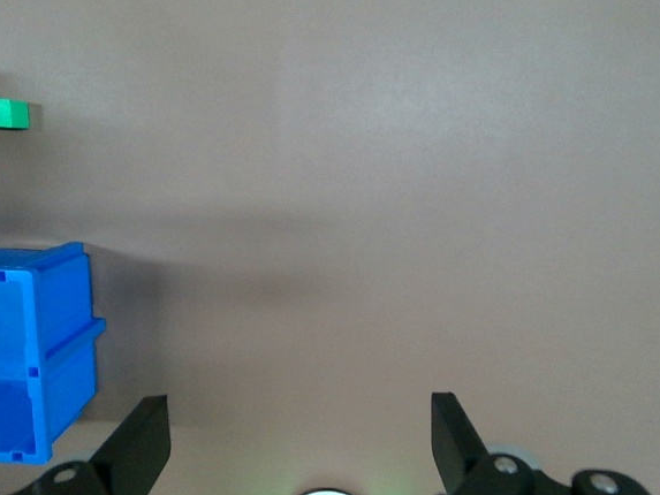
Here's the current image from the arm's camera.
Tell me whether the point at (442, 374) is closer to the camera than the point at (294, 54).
no

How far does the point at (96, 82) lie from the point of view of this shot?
About 59.0 cm.

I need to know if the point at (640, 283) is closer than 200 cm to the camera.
yes

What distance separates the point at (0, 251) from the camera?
The camera is 62.6 cm from the point at (0, 251).

